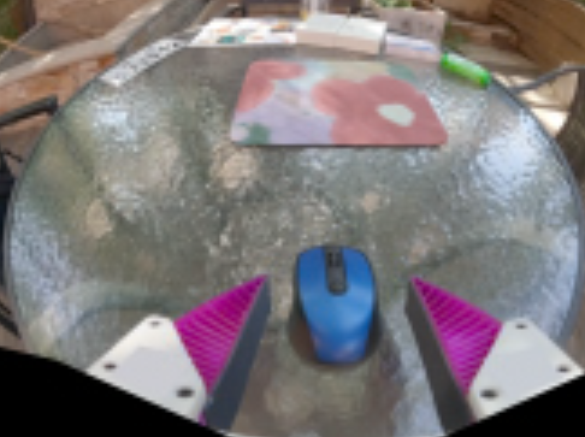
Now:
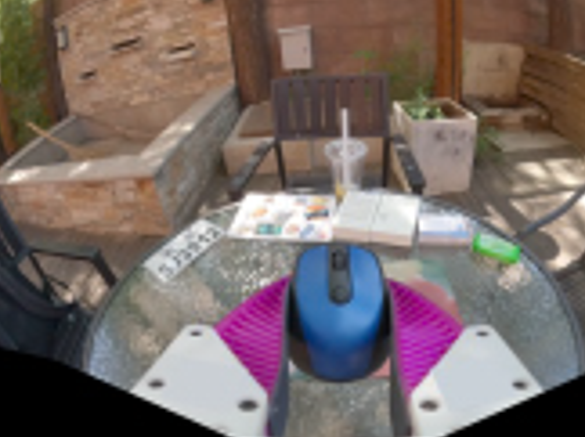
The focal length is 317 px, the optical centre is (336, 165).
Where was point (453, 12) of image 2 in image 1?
out of view
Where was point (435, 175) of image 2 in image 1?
hidden
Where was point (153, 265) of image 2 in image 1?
[106, 76]
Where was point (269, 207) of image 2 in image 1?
[233, 26]
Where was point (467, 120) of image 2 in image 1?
[436, 15]
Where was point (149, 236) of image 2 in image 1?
hidden
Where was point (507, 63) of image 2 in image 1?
out of view
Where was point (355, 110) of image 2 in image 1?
out of view
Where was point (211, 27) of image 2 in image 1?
out of view
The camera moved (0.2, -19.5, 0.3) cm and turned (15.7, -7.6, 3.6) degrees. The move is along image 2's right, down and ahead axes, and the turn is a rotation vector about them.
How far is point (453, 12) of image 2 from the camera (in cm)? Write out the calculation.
In image 1: out of view, so can't triangulate
Estimated depth ~ 192.6 cm
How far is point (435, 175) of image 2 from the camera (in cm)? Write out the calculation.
In image 1: hidden, so can't triangulate
Estimated depth ~ 187.6 cm
